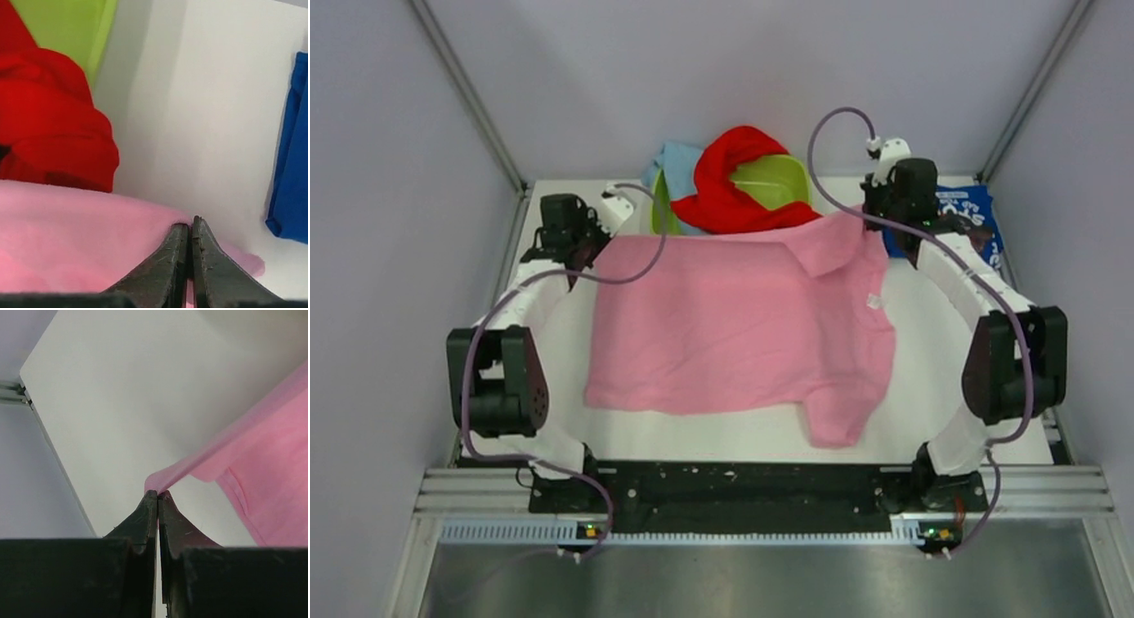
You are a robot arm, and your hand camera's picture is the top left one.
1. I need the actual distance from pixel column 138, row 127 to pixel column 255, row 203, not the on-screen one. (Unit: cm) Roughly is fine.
about 13 centimeters
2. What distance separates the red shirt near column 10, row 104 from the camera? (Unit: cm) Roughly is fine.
about 25 centimeters
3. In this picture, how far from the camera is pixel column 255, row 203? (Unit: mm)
about 329 millimeters
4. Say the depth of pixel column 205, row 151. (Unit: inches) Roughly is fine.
about 14 inches
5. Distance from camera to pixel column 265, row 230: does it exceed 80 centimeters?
no
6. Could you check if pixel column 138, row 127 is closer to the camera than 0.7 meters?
yes
